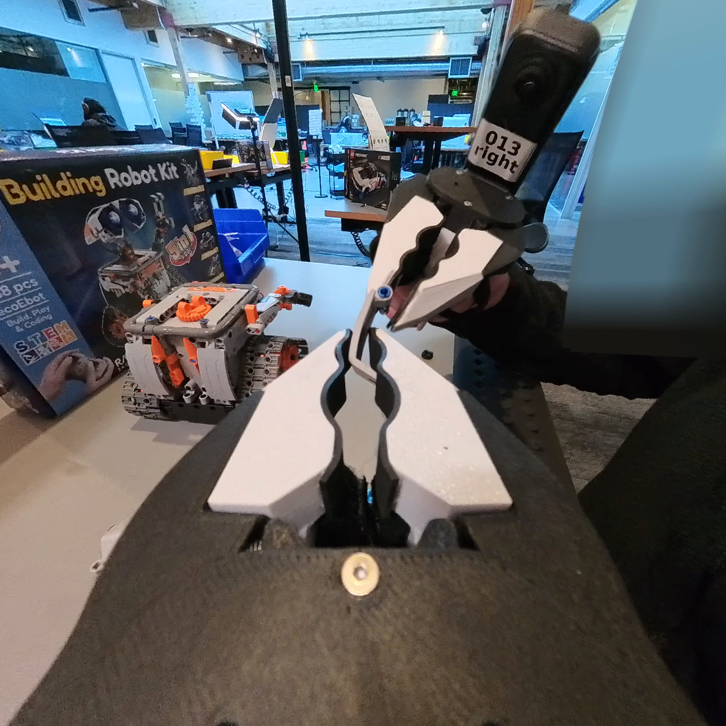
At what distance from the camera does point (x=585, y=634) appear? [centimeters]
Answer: ~4.3 centimeters
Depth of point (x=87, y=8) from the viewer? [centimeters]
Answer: ~488.1 centimeters
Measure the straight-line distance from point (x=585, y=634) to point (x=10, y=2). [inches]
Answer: ~316.4 inches
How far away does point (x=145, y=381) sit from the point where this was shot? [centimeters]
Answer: ~27.3 centimeters
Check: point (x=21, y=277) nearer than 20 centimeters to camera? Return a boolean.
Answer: False
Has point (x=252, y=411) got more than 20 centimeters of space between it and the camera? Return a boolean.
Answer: False
